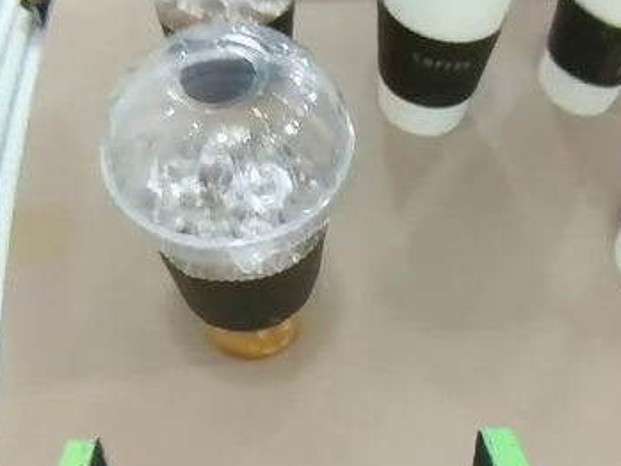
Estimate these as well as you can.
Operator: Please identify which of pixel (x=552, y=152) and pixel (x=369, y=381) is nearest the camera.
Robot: Pixel (x=369, y=381)
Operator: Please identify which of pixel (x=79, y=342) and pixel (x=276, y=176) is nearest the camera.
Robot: Pixel (x=276, y=176)
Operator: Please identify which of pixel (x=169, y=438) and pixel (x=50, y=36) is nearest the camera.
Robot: Pixel (x=169, y=438)
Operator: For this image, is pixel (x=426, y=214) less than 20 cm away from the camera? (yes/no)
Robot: No
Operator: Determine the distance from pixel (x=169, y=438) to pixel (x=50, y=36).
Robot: 33.6 cm
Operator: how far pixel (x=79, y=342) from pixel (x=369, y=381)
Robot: 16.0 cm
